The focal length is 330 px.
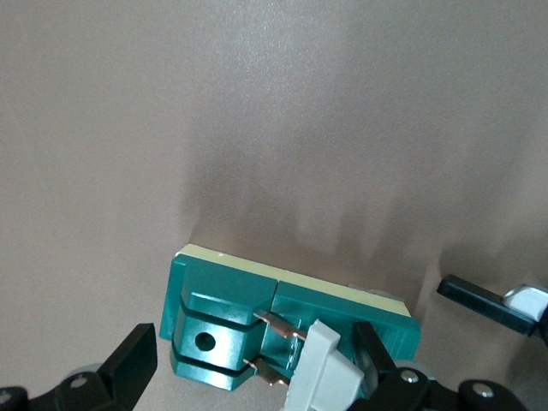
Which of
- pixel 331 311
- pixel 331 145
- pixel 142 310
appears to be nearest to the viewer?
pixel 331 311

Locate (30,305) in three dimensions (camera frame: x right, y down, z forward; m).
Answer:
(-0.148, 0.059, 0.198)

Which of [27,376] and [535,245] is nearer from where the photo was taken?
[535,245]

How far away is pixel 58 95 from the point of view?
0.175 m

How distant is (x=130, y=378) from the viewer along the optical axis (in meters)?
0.123

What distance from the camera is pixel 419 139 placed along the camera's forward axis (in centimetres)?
15.8

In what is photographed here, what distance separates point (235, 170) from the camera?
0.170 metres

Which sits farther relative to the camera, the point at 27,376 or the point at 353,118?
the point at 27,376

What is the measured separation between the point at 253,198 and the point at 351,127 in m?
0.060

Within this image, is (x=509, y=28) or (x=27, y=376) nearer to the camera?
(x=509, y=28)

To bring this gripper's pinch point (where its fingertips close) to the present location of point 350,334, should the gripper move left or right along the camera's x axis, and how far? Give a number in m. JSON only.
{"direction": "right", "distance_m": 0.042}

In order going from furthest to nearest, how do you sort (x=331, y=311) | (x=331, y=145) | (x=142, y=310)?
(x=142, y=310), (x=331, y=145), (x=331, y=311)

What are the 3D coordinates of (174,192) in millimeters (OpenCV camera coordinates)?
(-54, -8, 176)

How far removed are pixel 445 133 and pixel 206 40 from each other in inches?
4.87

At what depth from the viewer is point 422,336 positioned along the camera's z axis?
17.3cm

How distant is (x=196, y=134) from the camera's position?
17.0 centimetres

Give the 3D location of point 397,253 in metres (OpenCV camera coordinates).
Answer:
(0.062, 0.024, 0.168)

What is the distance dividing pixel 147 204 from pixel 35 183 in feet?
0.222

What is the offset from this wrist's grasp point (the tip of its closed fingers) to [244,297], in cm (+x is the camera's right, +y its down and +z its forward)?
(-0.2, -2.2, -2.6)

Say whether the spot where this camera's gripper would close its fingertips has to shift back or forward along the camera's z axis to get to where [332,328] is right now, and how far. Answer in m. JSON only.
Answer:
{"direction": "back", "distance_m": 0.024}

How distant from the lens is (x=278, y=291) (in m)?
0.145

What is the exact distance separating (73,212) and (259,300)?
122 mm

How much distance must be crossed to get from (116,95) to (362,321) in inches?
6.43

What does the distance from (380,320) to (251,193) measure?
0.280 ft

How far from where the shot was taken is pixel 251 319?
13.3 cm

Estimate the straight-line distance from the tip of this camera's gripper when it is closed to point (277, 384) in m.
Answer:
0.047

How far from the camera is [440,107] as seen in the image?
0.507 ft
